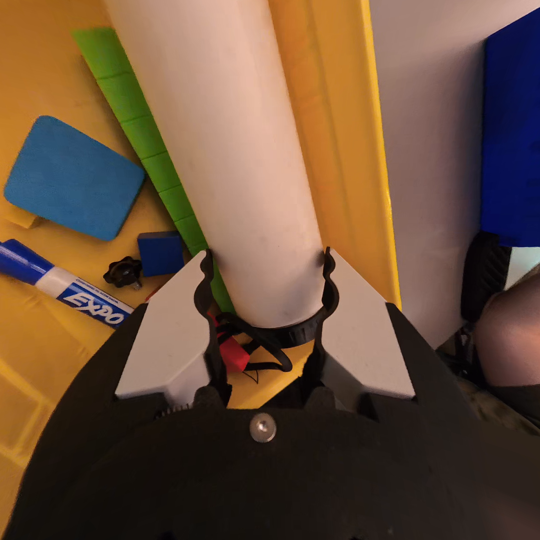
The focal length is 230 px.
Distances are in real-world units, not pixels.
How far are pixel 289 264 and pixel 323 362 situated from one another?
0.07 m

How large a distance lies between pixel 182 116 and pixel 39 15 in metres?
0.10

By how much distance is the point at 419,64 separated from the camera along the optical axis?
240mm

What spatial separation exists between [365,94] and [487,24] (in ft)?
1.14

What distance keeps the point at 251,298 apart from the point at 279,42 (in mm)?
142

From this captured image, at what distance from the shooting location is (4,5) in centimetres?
10.9

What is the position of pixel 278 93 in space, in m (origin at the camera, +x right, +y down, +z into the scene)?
(0.004, -0.081, 0.103)

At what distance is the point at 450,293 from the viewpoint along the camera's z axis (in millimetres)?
401

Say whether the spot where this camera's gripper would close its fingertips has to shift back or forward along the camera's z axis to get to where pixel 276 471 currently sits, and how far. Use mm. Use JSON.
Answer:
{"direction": "back", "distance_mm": 109}

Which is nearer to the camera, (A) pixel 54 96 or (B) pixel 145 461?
(B) pixel 145 461

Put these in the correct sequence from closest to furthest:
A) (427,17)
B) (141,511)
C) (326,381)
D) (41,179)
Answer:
(141,511), (326,381), (41,179), (427,17)

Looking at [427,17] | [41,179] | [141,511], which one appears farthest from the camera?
[427,17]

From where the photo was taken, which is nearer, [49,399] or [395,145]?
[49,399]

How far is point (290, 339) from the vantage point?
144mm

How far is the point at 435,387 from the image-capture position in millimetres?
61

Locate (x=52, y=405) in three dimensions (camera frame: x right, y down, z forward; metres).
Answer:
(-0.117, 0.073, 0.121)

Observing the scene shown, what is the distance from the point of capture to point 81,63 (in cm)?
12.8

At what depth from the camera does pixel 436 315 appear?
398mm

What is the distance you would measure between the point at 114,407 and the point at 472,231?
1.662 feet

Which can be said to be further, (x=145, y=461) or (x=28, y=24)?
(x=28, y=24)

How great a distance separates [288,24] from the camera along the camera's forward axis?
0.374 ft

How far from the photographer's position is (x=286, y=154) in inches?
4.37

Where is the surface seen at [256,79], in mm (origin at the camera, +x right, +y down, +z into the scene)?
(-6, -80, 95)

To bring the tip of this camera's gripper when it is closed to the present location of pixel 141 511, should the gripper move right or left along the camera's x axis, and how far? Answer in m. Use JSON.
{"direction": "left", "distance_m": 0.022}

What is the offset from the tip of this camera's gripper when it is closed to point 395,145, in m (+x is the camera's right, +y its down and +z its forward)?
(0.140, -0.125, 0.101)

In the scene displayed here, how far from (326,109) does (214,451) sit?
150 millimetres

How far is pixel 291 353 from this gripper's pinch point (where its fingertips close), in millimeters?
107
